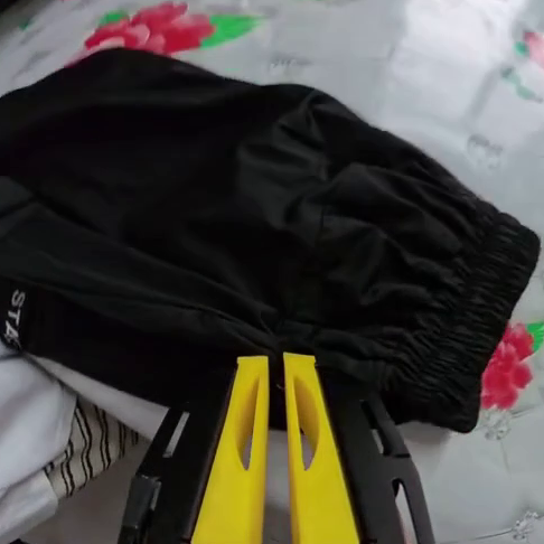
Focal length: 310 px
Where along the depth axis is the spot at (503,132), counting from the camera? 22.1 centimetres
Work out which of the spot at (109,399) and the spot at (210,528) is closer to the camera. The spot at (210,528)
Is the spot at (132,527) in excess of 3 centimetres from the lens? Yes
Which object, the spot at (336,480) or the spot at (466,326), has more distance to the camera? The spot at (466,326)
